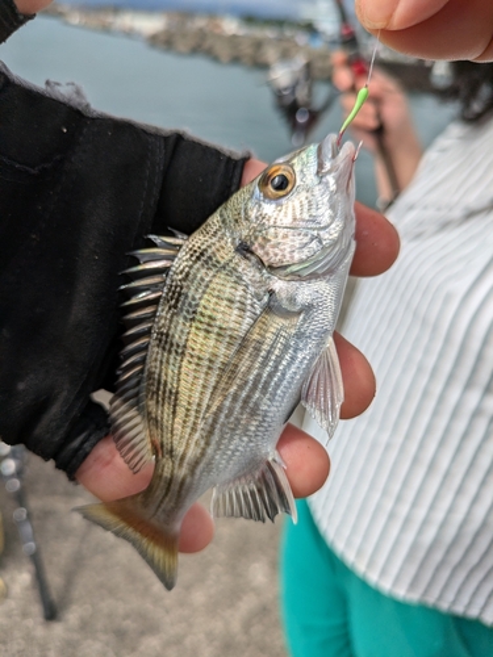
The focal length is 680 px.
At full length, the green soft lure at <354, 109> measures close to 1.9 centimetres.
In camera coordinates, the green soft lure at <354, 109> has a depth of 19.3 centimetres.
